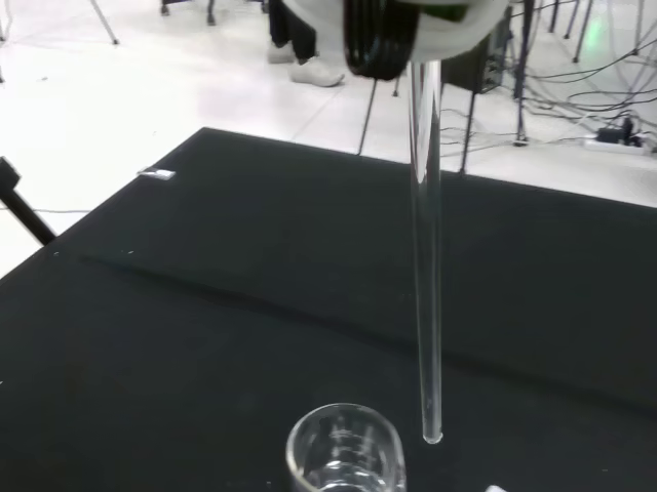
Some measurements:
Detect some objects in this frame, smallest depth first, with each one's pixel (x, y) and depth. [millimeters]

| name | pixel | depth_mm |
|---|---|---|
| clear glass beaker | [335, 447] | 417 |
| white power strip | [590, 144] | 2479 |
| white shoe | [313, 72] | 2939 |
| white shoe | [284, 54] | 3139 |

